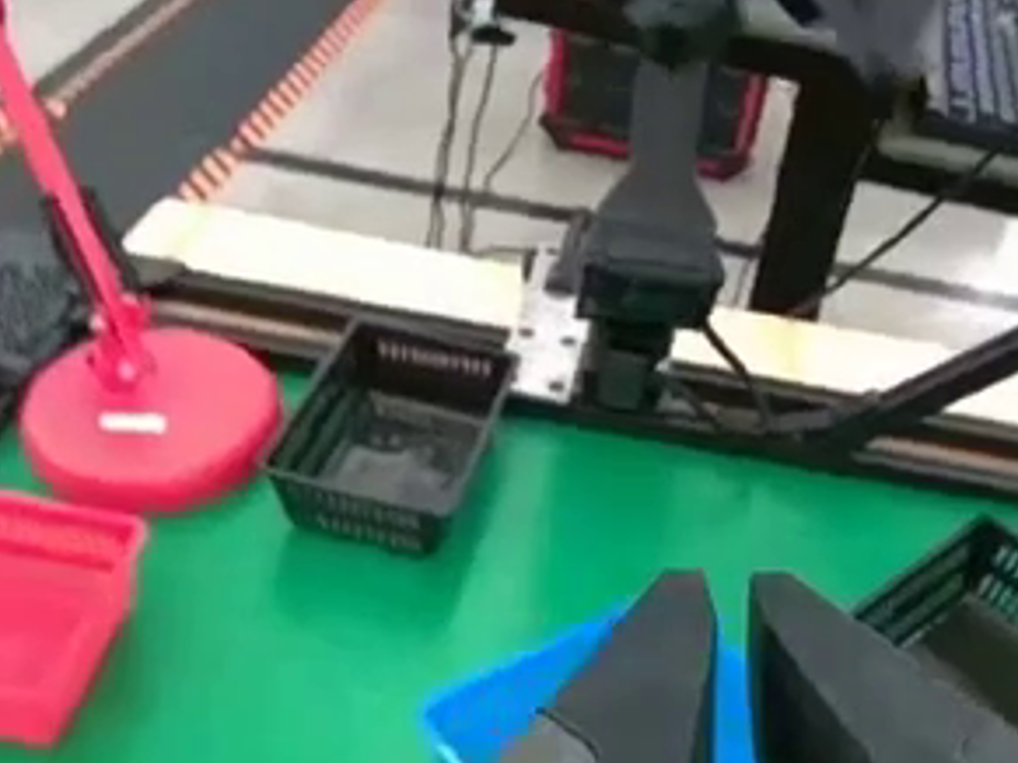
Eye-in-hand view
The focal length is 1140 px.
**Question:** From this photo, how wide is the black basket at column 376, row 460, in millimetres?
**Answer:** 107 mm.

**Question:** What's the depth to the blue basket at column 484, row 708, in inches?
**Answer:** 20.9 in.

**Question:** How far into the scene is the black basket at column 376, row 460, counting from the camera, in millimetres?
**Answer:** 696 mm.

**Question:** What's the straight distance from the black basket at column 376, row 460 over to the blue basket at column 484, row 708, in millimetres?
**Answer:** 216 mm.

